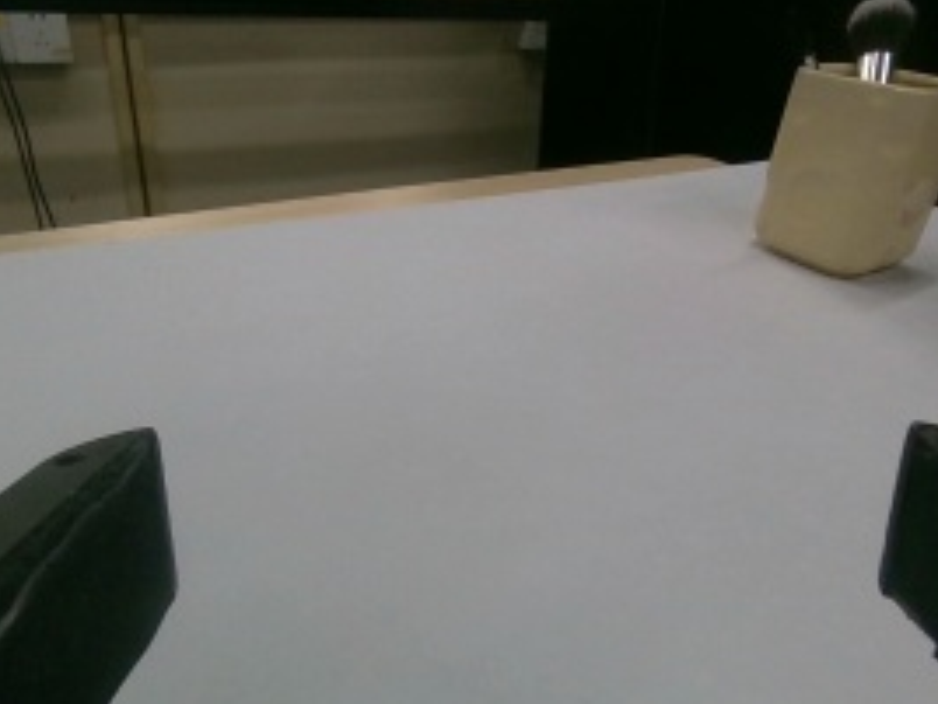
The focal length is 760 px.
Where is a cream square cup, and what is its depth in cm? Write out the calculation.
Location: (862, 166)
Edges: (829, 274), (886, 86)
Apparent size = sqrt((886 - 829)**2 + (274 - 86)**2) = 196 px
True size ~ 10.5 cm
Depth = focal length * true size / apparent size = 760 * 10.5 / 196 = 40.7 cm
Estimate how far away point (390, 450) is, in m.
0.279
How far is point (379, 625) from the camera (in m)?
0.210
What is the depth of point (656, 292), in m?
0.423
